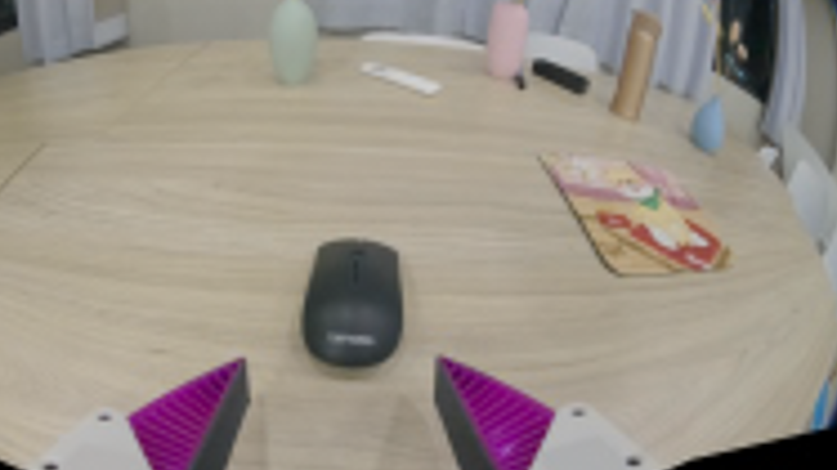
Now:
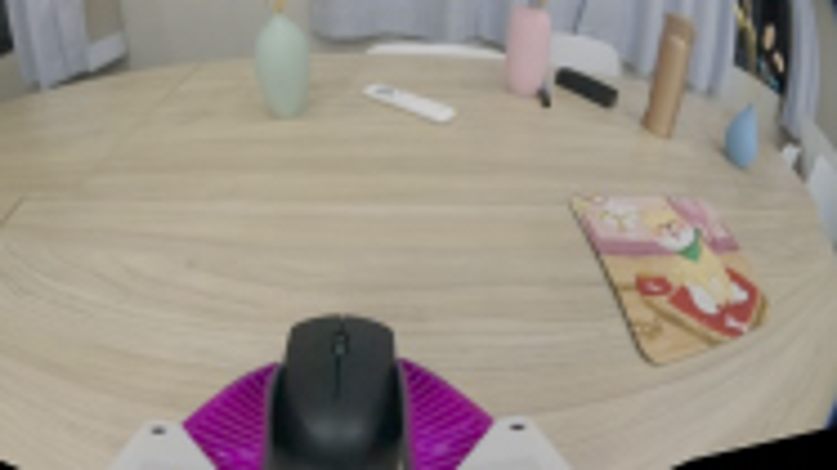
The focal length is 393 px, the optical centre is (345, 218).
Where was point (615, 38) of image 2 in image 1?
[593, 40]
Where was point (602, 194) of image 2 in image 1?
[567, 153]
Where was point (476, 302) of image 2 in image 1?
[460, 215]
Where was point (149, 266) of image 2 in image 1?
[179, 187]
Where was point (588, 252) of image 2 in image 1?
[554, 190]
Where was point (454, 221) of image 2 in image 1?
[440, 161]
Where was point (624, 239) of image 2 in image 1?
[587, 185]
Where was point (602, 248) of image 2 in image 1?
[566, 188]
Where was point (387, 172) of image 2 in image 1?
[382, 126]
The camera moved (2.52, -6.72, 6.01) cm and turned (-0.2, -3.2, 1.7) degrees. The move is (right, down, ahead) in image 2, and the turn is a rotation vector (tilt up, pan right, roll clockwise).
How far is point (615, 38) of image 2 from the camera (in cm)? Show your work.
Match in image 1: (593, 40)
Lens distortion: too large to triangulate
Depth ≈ 100.0 cm
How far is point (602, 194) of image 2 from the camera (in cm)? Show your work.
Match in image 1: (567, 153)
Lens distortion: too large to triangulate
Depth ≈ 36.4 cm
